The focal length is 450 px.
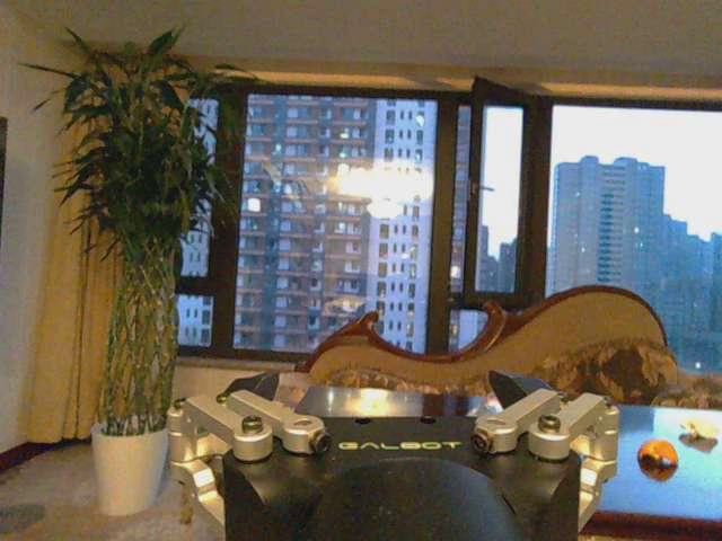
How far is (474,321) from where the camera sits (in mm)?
2572

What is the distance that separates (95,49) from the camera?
2106 millimetres

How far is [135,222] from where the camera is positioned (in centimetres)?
168.0

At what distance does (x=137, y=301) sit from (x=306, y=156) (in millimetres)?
1286

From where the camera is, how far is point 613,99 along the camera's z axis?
2.60m

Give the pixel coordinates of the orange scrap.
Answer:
[657, 454]

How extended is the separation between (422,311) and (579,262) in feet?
3.16

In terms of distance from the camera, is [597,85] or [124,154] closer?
[124,154]

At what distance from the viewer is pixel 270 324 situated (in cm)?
255.9

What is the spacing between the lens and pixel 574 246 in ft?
8.55

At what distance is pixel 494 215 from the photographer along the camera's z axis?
2.56 meters

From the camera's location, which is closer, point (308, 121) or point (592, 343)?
point (592, 343)

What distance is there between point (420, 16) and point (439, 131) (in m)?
0.86

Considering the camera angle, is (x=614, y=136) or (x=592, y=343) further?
(x=614, y=136)

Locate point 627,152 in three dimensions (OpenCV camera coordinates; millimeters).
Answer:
(1553, -723, 2615)

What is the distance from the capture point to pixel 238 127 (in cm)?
249.7

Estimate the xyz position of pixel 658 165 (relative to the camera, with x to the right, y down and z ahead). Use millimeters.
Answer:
(1737, -652, 2621)

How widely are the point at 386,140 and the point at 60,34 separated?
5.316ft
